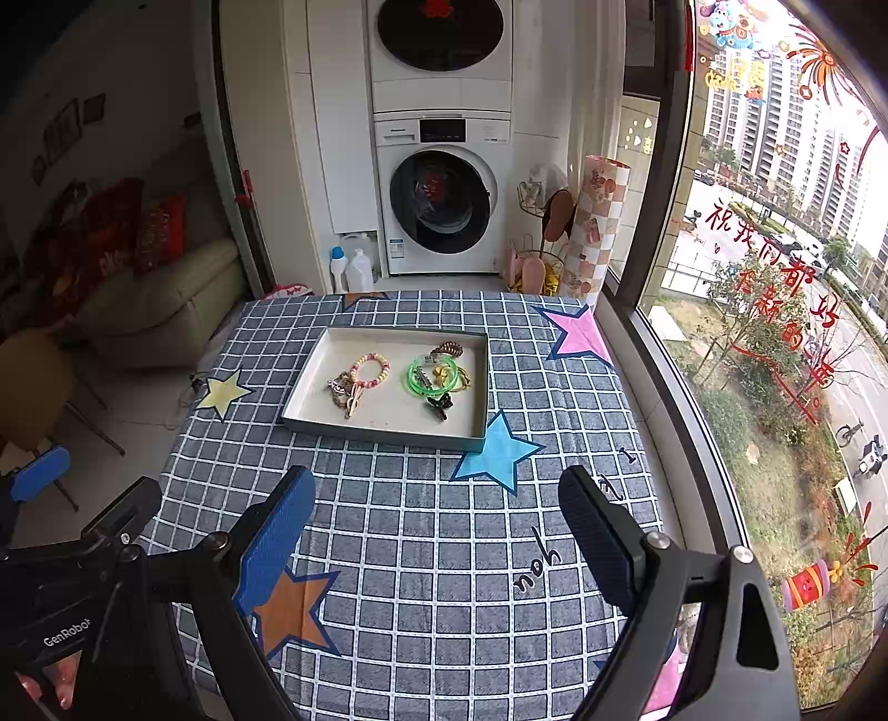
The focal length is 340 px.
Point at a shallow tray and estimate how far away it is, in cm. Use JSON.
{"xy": [389, 414], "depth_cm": 49.4}
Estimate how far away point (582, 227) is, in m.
1.06
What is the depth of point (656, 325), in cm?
118.4
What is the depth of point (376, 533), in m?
0.38
